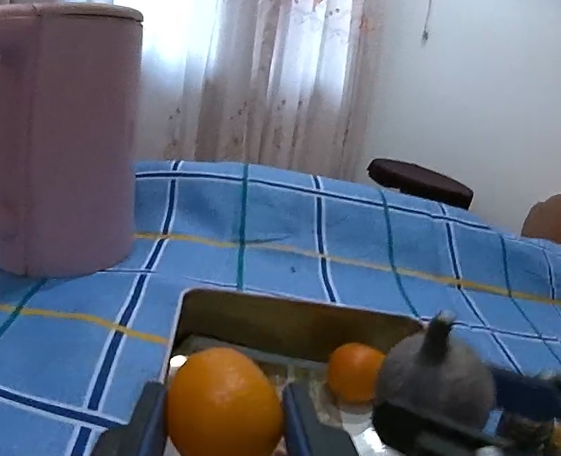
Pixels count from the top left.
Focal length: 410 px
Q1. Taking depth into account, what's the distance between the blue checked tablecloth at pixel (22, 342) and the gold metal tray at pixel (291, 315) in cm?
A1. About 16.6 cm.

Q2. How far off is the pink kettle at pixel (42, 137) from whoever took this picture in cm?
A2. About 25.4 cm.

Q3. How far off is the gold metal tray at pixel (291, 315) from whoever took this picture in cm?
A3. About 23.8 cm.

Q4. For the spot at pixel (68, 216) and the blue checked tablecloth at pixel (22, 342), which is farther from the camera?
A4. The spot at pixel (68, 216).

